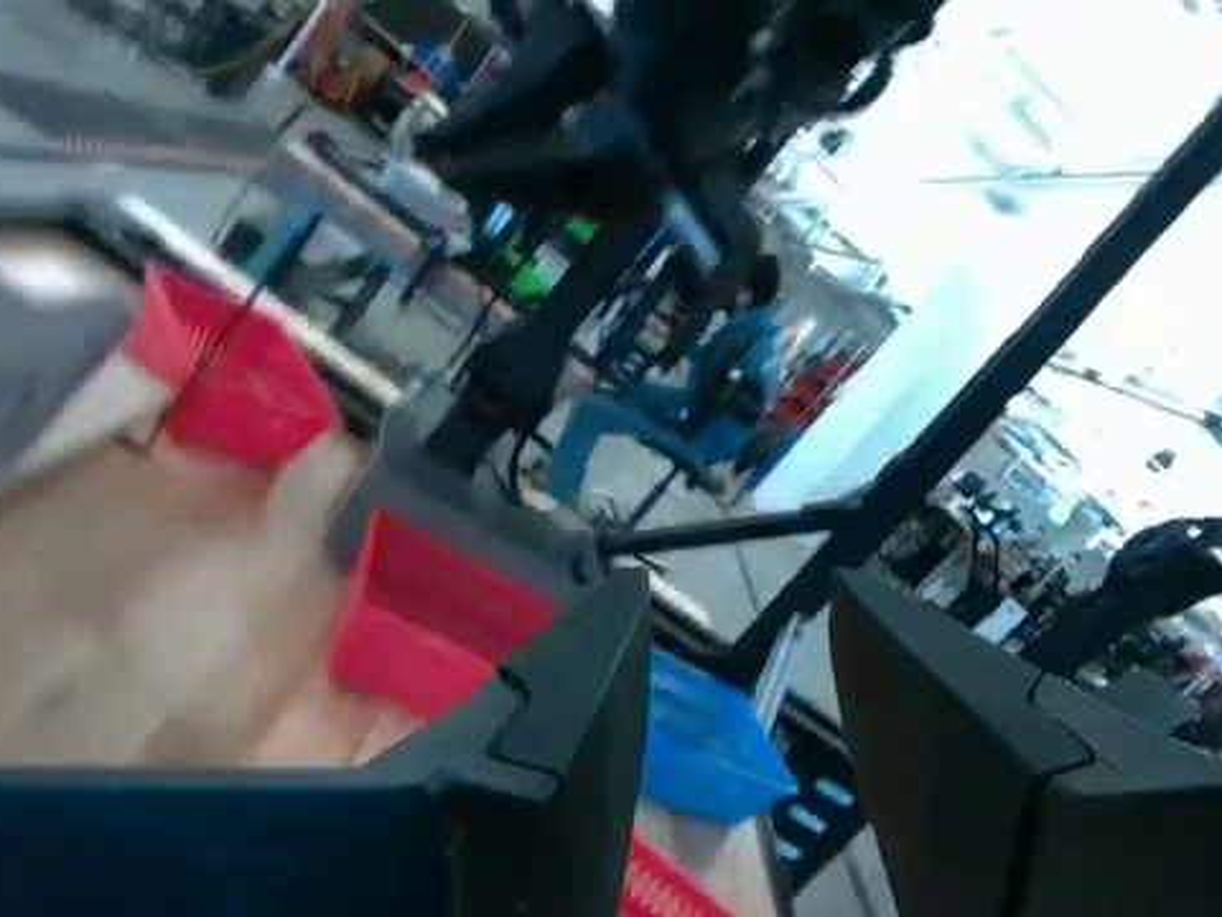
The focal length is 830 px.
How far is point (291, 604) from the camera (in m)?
0.49
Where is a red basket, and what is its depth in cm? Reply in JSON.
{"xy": [253, 411], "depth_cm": 56.6}
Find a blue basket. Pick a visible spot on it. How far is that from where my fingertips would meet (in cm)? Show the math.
Where the fingertips would meet: at (757, 610), depth ≈ 11.0 cm
Blue basket: at (716, 775), depth ≈ 59.7 cm
Ahead = object depth - fingertip depth = 59.7 - 11.0 = 48.7 cm
Right of the fingertips ≈ 1.6 cm
Down from the fingertips ≈ 20.5 cm
Total distance = √(ahead² + right² + down²) = √(48.7² + 1.6² + 20.5²) = 52.9 cm
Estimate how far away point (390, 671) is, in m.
0.47
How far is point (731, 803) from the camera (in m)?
0.62
